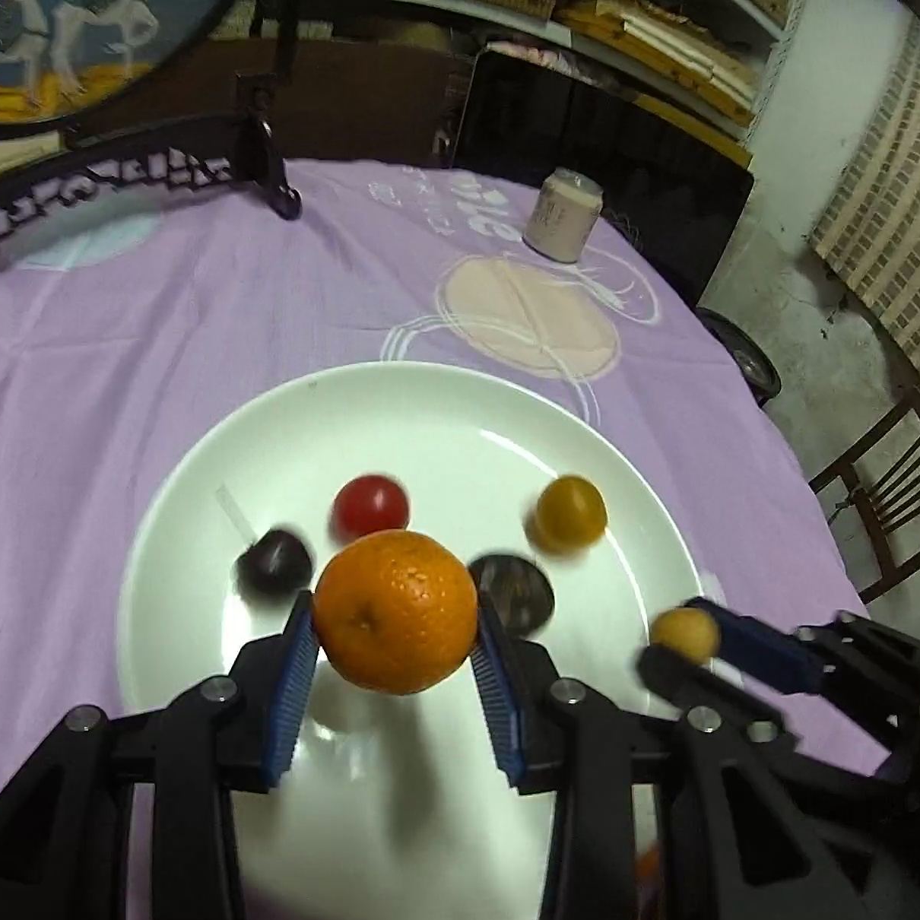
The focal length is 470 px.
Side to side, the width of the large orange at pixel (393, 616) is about 3.8 cm.
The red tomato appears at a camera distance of 18.6 cm.
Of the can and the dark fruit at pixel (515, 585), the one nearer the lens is the dark fruit.
